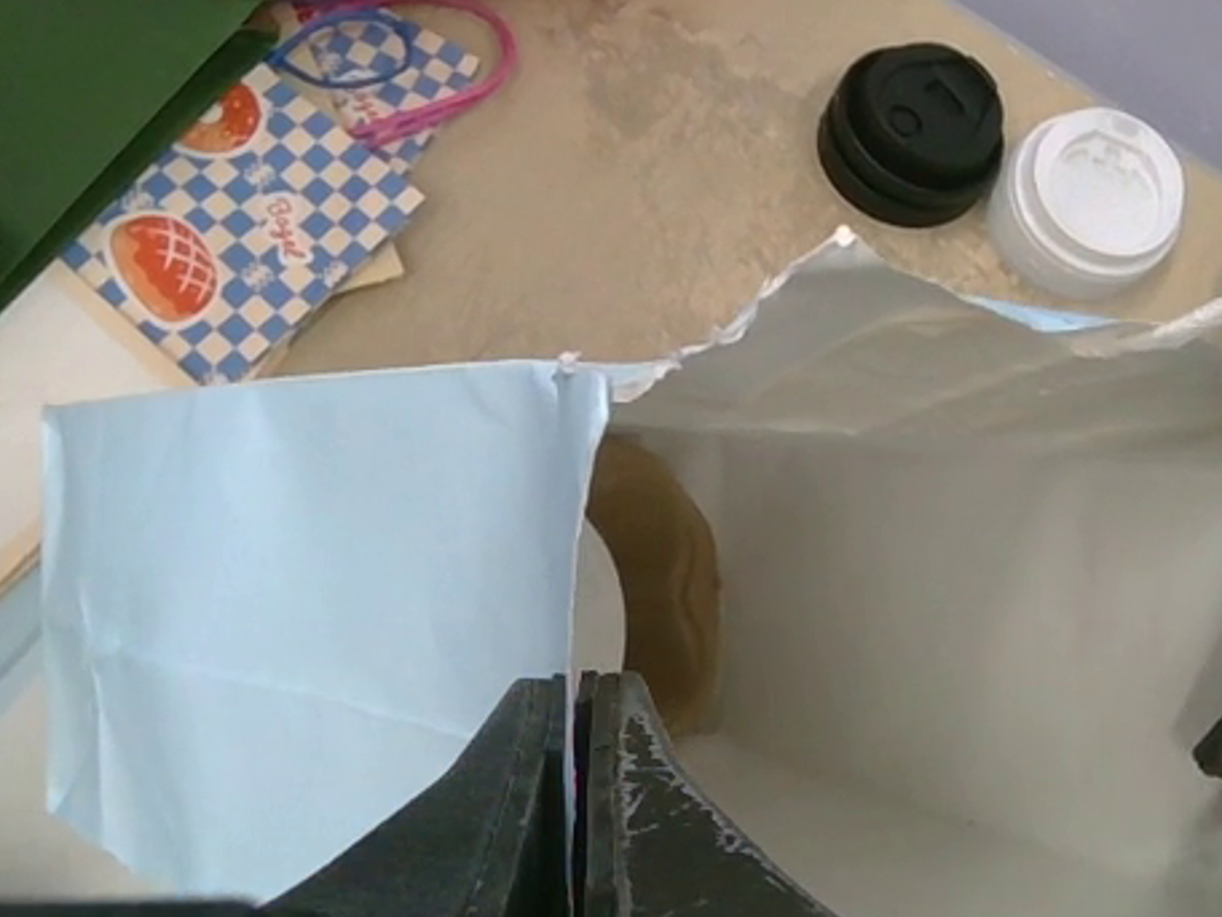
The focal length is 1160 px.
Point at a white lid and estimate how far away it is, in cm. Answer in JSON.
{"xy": [1083, 202], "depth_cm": 54.5}
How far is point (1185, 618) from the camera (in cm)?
28.9
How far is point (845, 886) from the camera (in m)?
0.31
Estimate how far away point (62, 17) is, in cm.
48.8
